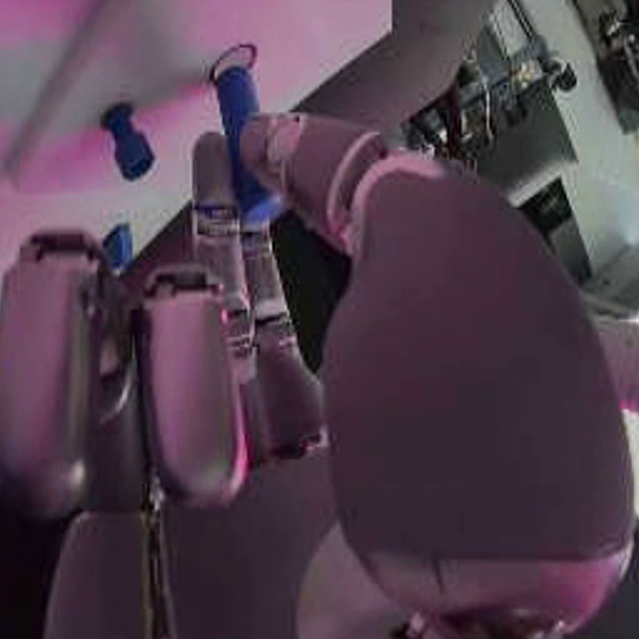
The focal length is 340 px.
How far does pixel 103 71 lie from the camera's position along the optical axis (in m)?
0.078

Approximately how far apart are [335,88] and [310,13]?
0.378 ft

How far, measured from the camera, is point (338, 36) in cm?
15.8

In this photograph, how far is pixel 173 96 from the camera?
0.369ft

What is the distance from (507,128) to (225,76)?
1531mm

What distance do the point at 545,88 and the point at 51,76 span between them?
5.423 ft

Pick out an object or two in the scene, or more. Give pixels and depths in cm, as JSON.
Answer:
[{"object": "upright blue peg", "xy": [238, 98], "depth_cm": 12.0}]

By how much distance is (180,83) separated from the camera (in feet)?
0.358

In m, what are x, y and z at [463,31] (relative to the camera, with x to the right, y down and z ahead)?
(0.151, -0.238, 0.276)

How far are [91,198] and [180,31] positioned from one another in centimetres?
8.6

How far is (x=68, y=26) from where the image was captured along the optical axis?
5.8 centimetres

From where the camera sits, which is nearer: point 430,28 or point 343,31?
point 343,31

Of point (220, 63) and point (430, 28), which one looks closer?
point (220, 63)

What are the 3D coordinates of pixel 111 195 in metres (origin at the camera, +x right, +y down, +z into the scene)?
(-0.108, -0.047, 0.148)

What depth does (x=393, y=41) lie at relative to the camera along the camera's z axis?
214 millimetres

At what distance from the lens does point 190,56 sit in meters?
0.100

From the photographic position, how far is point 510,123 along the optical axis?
1.223 metres

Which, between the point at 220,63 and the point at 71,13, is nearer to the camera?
the point at 71,13
